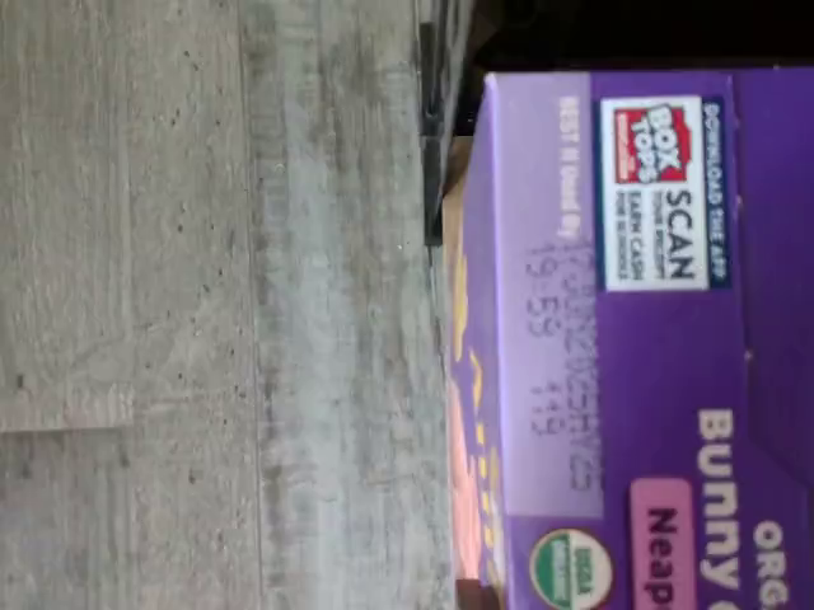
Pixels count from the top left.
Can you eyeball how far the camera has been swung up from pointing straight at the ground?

5 degrees.

